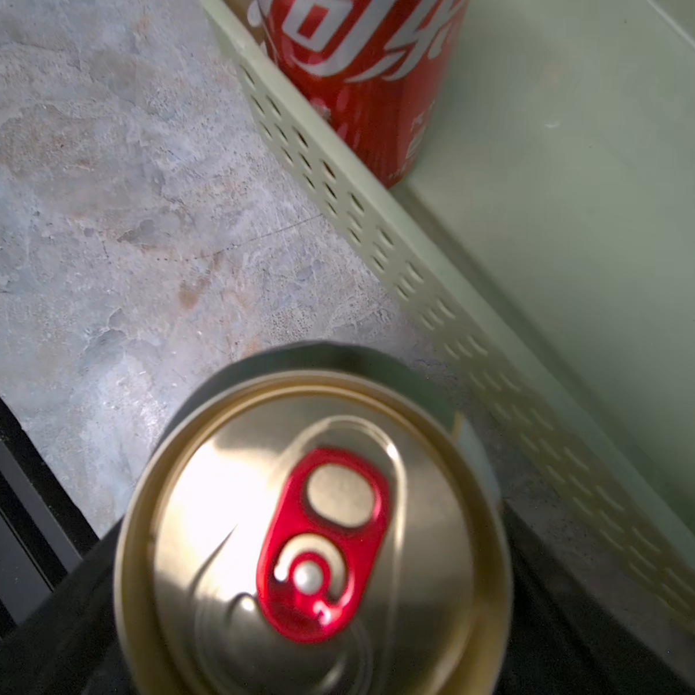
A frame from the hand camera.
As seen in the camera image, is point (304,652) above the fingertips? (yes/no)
no
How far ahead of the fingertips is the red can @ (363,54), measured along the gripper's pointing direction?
7.3 cm
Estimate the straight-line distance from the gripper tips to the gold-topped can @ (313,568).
3.8 cm
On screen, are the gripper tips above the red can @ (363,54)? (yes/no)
no
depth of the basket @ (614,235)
18.7 cm
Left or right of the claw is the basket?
right
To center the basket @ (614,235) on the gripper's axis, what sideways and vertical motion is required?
right by 14.3 cm and up by 4.7 cm
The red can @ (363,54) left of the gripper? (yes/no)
no
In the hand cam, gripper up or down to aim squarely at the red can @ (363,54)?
up
